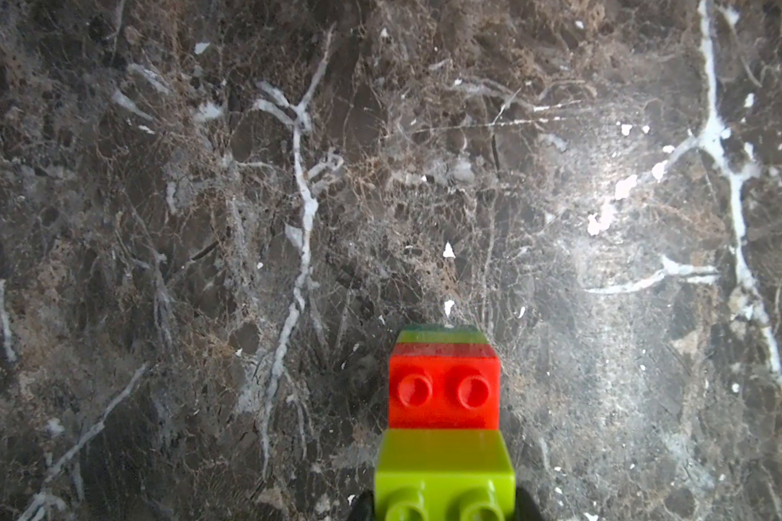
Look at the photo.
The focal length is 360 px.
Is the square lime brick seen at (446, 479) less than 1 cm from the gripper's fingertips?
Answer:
no
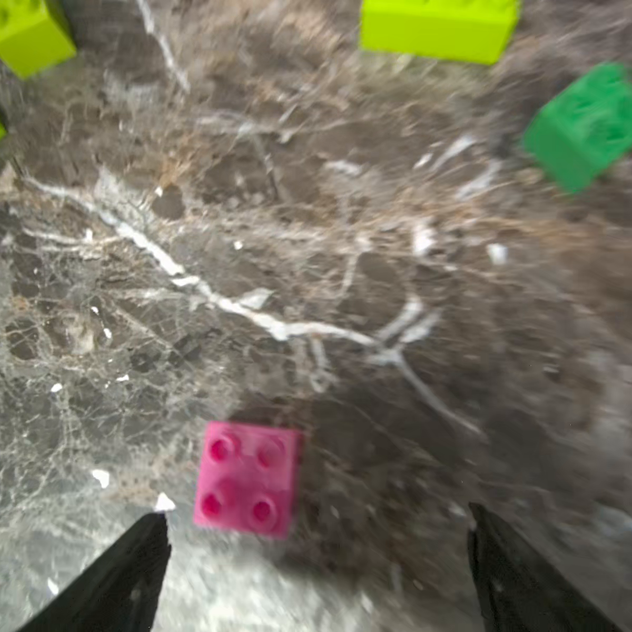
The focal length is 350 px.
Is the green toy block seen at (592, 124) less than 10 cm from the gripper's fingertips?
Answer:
no
